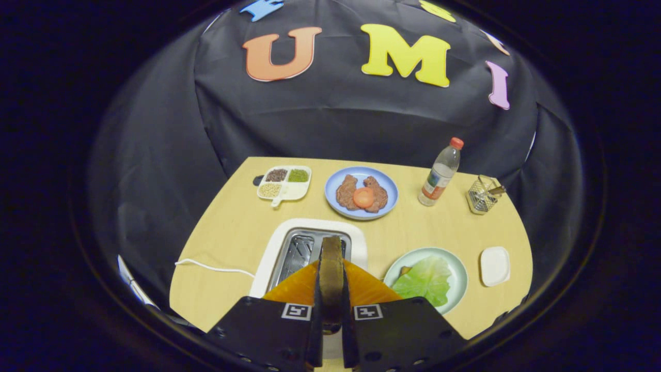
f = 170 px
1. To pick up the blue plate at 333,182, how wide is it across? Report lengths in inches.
8.2
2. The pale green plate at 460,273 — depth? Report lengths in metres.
0.239
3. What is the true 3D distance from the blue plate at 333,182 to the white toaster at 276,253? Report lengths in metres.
0.341
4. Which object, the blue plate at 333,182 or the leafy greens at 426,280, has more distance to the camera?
blue plate
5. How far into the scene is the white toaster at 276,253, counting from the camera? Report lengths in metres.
0.169
